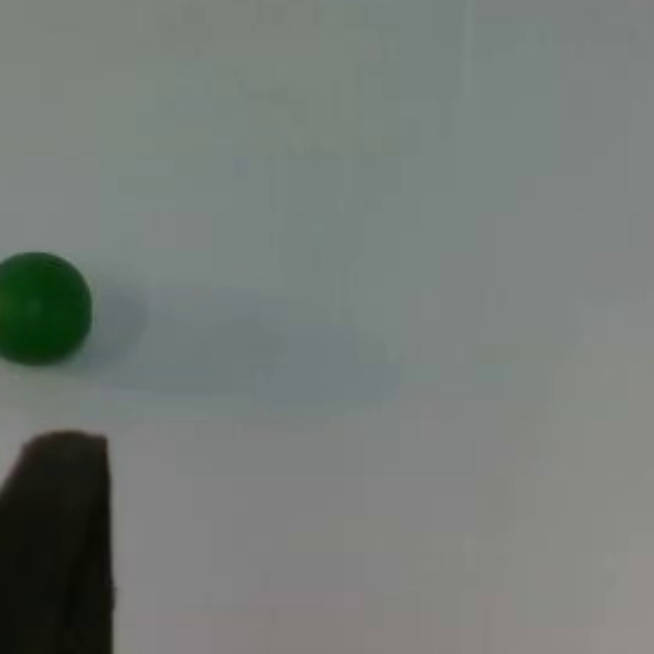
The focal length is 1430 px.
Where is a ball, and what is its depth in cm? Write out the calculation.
Location: (36, 293)
Endpoints: (34, 253), (34, 364)
Span in the image = 364 - 253 = 111 px
Real span ≈ 4.2 cm
Distance = focal length × real span / span in the image = 1430 × 4.2 / 111 = 54.1 cm
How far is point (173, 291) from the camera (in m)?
0.581
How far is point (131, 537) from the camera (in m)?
0.513
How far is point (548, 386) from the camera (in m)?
0.561
